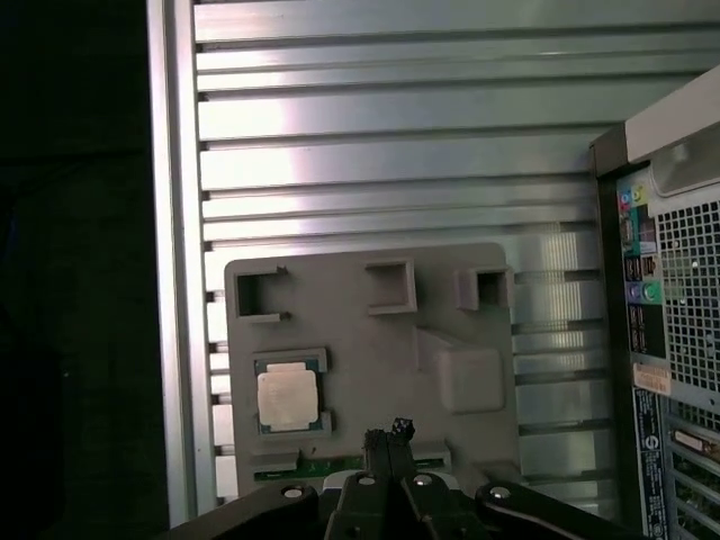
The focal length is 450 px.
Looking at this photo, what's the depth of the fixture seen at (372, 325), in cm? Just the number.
34.4
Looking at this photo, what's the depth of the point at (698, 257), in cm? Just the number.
26.5
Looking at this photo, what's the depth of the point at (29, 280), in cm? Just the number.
117.9
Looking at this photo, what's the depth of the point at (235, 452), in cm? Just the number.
33.9
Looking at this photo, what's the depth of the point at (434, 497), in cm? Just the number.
10.6
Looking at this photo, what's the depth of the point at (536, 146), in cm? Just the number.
35.7
